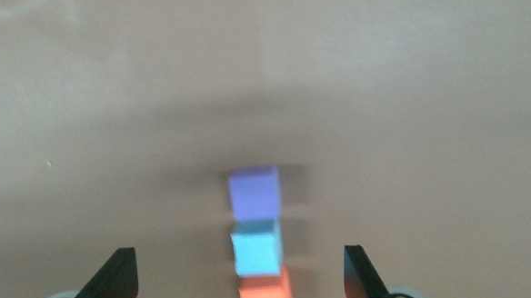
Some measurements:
[request] Give the horizontal offset in the image from the fingertips to the orange block at pixel (265, 295).
[reply] It's 0.6 inches to the right.
[request] How far should I advance the hand so its fingertips are level with the purple block at pixel (255, 185)?
[reply] Approximately 12.2 inches.
[request] Is the blue block at pixel (256, 240) less than 9 inches from where the fingers end? Write 1 for yes and 0 for no.
[reply] 0
[request] Approach-axis distance from fingertips to the orange block at pixel (265, 295), please.
[reply] The orange block at pixel (265, 295) is 12.3 inches ahead.
[request] Tell me if the tool tip is pointed at the purple block at pixel (255, 185) with no more than 1 inch of miss. Write 1 for yes and 0 for no.
[reply] 0
[request] Which way, up or down in the wrist camera picture, should the jaws move so they point straight at the orange block at pixel (265, 295)?
[reply] Needs to go down.
